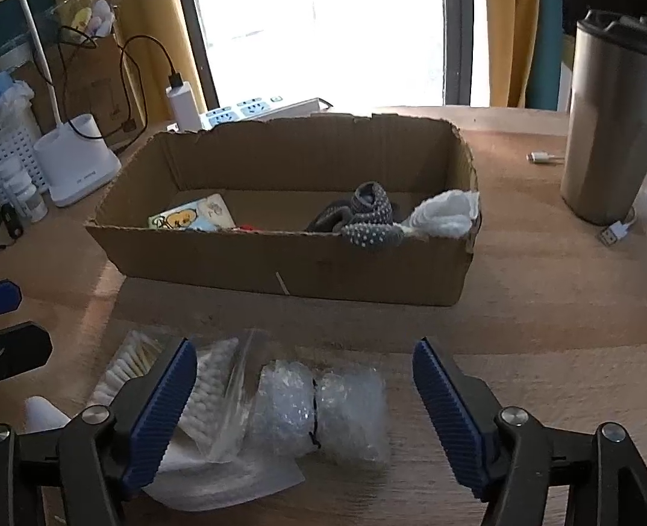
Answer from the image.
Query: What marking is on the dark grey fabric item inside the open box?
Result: It is covered in small light-coloured dots.
Query: What distance separates the point at [72, 234] from the camera (inches)? Just the number.
Result: 13.0
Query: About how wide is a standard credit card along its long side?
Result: About 8.6 centimetres
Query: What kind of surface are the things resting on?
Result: They are resting on a wooden tabletop.
Query: Can you tell how much farther the camera is from the white desk lamp at [81, 166] than from the open cardboard box at [285, 263] (inches)? Just the number.
Result: 7.0
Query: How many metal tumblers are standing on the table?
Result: There is one metal tumbler on the table.
Query: So how far away from us is the swab bag at [206, 390] in this picture (inches)? Just the number.
Result: 6.9
Query: How far back from the lens is the white cloth at [448, 212] (inches)? Just the number.
Result: 6.8
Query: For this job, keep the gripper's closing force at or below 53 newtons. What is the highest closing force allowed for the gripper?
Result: The highest closing force allowed is 53 newtons.
